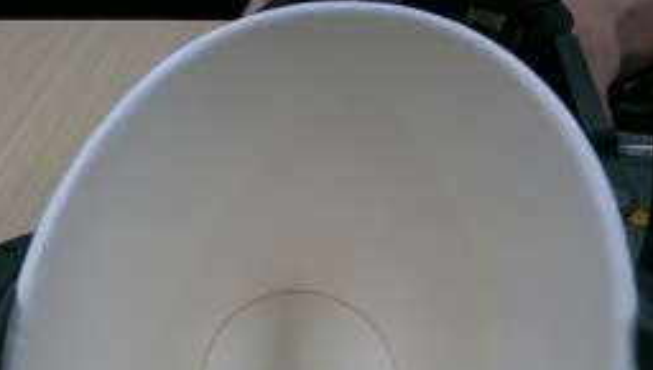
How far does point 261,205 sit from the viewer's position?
0.103 meters

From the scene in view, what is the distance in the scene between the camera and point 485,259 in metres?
0.091

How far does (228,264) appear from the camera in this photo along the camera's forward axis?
115mm

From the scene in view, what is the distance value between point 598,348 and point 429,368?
0.130ft

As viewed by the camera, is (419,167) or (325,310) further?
(325,310)

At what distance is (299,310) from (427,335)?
0.037 m

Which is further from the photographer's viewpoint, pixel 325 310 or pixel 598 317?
pixel 325 310

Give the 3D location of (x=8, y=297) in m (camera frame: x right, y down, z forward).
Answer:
(-0.043, 0.015, 0.068)

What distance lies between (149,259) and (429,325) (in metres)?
0.053

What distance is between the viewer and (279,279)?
12.9 cm

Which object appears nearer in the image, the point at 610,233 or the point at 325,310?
the point at 610,233

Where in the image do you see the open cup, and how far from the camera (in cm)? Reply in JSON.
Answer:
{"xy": [315, 281], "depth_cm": 12.9}

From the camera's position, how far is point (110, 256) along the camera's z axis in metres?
0.083

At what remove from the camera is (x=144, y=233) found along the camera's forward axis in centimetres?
8.9

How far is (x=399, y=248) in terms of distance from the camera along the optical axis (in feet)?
0.343

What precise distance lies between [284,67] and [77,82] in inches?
15.40

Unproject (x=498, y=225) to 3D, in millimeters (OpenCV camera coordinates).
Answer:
(25, 6, 87)

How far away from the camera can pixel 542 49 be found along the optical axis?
0.169 m
